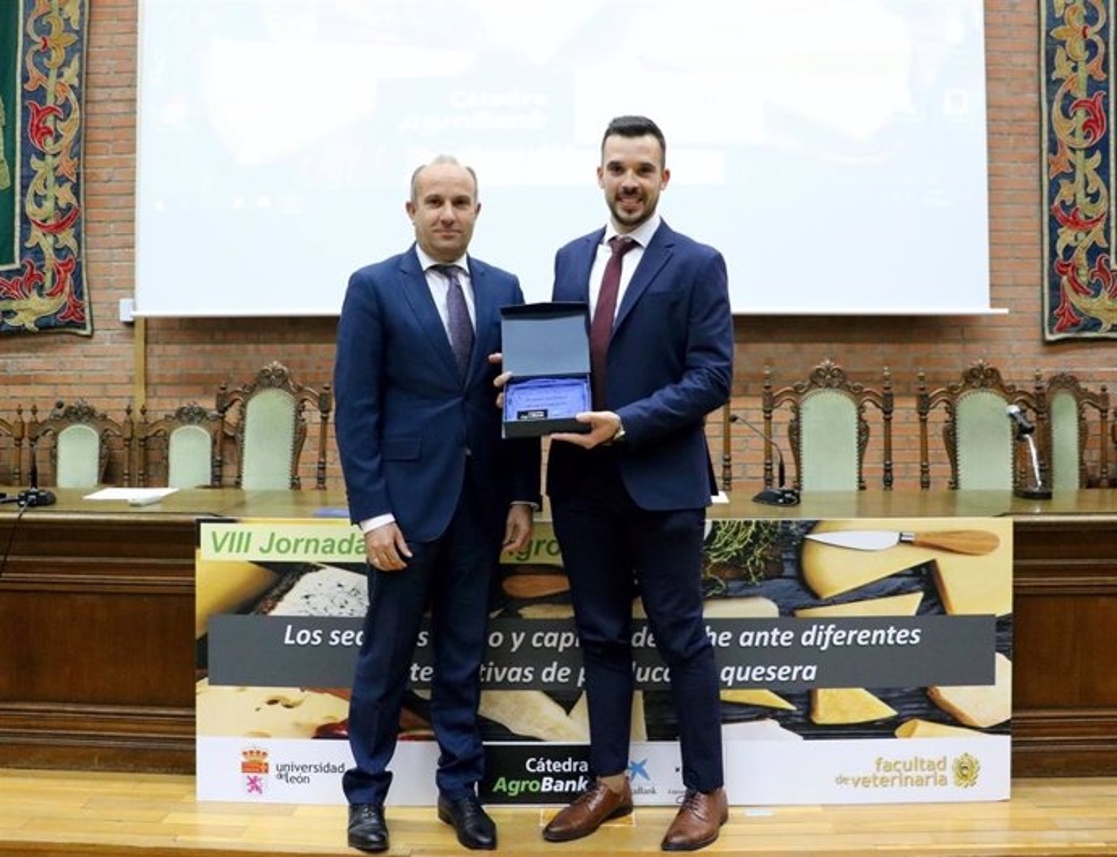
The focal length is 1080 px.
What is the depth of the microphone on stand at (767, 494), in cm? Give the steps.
Edge pixels: (737, 414), (763, 504)
True span ≈ 26.2 cm
Apparent span = √((763 - 737)² + (504 - 414)²) = 94 px
Depth = focal length · true span / apparent span = 1080 · 26.2 / 94 = 301.0 cm
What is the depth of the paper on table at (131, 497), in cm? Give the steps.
Edge pixels: (83, 497), (169, 496)
True span ≈ 25.0 cm
Apparent span = √((169 - 83)² + (497 - 496)²) = 86 px
Depth = focal length · true span / apparent span = 1080 · 25.0 / 86 = 314.0 cm
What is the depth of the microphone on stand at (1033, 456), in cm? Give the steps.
Edge pixels: (1018, 404), (1030, 499)
True span ≈ 27.5 cm
Apparent span = √((1030 - 1018)² + (499 - 404)²) = 96 px
Depth = focal length · true span / apparent span = 1080 · 27.5 / 96 = 309.4 cm
